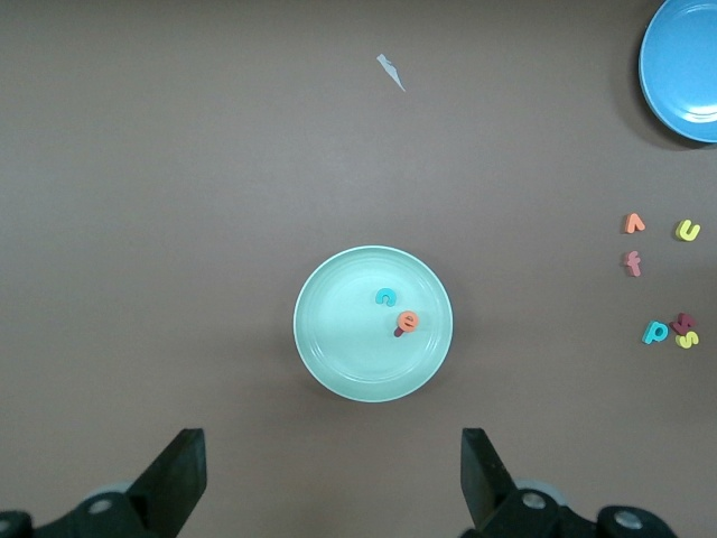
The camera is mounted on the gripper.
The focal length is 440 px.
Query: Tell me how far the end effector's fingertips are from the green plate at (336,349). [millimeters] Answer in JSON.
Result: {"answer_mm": 396}
